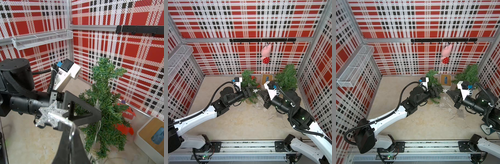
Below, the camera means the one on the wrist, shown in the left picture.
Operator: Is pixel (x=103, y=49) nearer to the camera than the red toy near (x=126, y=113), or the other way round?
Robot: The red toy near (x=126, y=113)
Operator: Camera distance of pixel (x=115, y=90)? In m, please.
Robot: 0.798 m
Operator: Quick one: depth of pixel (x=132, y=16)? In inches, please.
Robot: 20.5 in
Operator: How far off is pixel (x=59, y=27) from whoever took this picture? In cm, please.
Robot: 76.3 cm
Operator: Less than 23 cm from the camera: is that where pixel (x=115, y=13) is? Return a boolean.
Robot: False
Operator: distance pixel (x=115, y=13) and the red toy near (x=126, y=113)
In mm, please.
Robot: 536 mm
